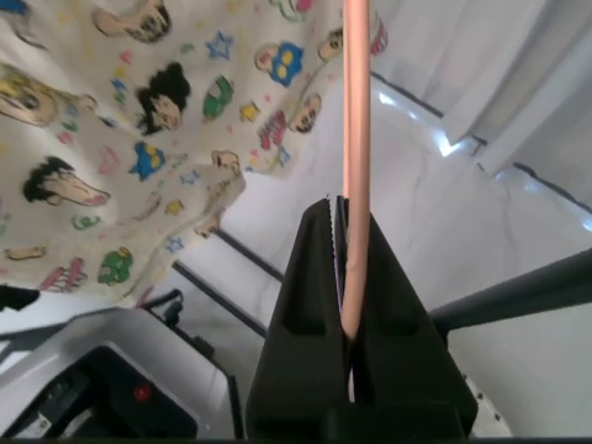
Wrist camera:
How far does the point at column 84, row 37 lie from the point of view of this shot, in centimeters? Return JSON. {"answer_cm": 25.6}
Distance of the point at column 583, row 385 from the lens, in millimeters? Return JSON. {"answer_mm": 1019}
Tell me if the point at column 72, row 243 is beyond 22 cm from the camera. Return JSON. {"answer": true}
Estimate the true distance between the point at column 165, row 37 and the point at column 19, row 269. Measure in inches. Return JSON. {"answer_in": 9.2}
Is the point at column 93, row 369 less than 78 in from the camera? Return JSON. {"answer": true}
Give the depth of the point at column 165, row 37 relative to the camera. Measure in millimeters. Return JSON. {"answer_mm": 296}
